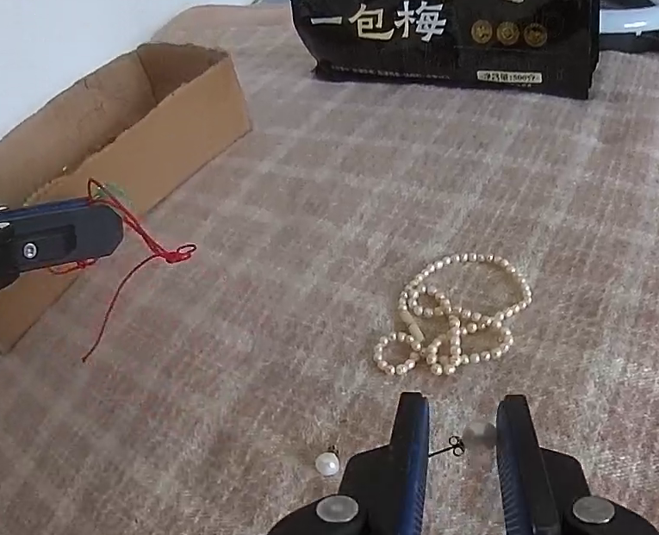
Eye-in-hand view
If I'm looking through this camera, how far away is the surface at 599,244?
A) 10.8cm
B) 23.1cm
B
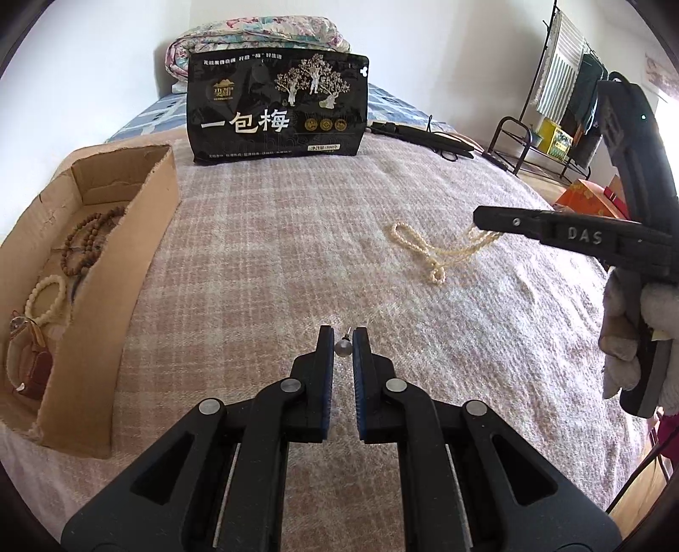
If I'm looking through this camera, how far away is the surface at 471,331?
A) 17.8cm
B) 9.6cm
A
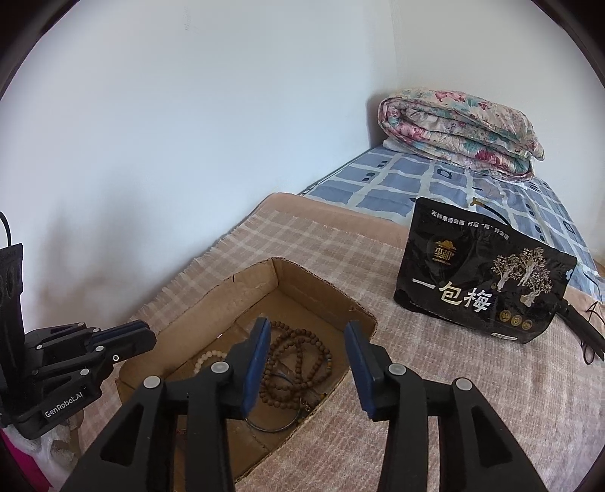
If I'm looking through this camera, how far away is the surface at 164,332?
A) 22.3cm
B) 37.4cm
A
